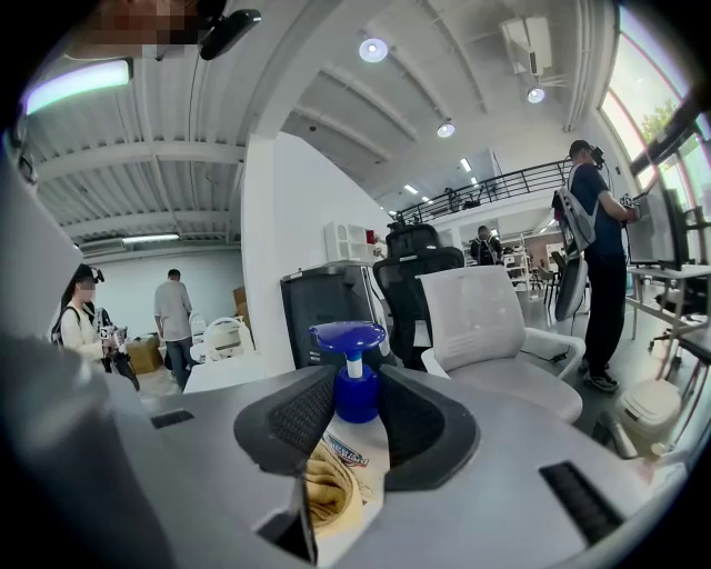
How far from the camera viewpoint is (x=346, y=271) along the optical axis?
107.2cm

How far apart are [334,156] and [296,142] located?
3107mm

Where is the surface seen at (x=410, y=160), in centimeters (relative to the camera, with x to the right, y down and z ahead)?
(200.8, -455.6, 528.8)

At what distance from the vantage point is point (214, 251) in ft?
10.668

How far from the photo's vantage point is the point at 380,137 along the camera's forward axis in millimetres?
4770

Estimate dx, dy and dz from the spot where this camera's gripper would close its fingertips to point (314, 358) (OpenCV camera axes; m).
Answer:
(-0.284, 0.477, 1.003)

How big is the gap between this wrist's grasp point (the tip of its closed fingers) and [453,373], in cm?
75.7

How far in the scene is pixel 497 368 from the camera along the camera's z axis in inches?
21.70

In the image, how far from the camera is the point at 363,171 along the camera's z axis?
5.757 metres

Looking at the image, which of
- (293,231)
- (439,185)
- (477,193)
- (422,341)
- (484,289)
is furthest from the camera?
(439,185)

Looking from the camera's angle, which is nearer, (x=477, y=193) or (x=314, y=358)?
(x=314, y=358)

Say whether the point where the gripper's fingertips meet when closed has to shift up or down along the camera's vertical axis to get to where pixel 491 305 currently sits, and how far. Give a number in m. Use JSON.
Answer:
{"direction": "down", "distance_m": 0.046}

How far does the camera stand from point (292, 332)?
125.3 cm

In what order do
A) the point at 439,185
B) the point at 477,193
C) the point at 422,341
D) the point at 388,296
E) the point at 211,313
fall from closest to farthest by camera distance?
the point at 422,341, the point at 388,296, the point at 211,313, the point at 477,193, the point at 439,185

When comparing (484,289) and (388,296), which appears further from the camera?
(388,296)

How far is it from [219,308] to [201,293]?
52.0 cm

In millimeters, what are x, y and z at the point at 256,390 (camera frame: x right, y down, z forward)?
(-45, 48, 61)

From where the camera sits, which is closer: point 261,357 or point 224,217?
point 261,357

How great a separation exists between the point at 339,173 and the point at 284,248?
77.59 inches

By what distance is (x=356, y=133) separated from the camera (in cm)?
449.2

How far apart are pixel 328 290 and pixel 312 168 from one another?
8.331 feet

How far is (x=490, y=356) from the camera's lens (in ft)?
2.033

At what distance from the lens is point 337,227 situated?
8.123 ft

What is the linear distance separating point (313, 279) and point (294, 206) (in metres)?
1.675

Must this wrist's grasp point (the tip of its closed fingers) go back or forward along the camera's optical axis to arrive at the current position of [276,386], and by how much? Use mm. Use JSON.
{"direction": "back", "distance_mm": 39}

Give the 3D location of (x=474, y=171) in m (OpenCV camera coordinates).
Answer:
(4.426, -4.169, 4.835)

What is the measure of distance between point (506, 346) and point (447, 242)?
535.9 cm
